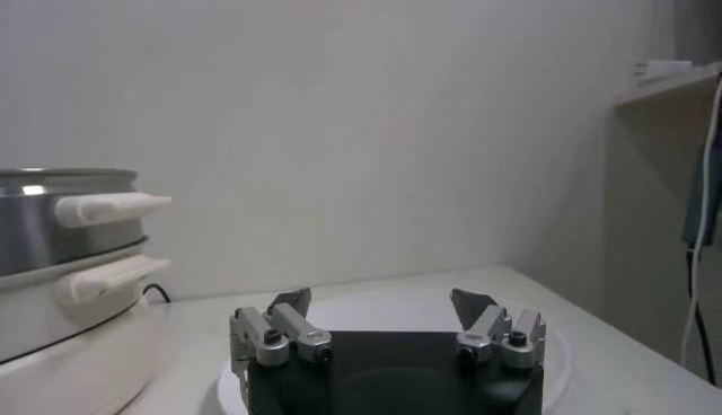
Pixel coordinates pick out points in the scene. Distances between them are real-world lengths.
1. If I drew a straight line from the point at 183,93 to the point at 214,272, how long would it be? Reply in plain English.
Straight line: 32.7 centimeters.
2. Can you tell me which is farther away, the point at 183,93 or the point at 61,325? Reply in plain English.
The point at 183,93 is further.
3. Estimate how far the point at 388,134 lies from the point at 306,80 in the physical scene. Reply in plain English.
The distance is about 17.7 centimeters.
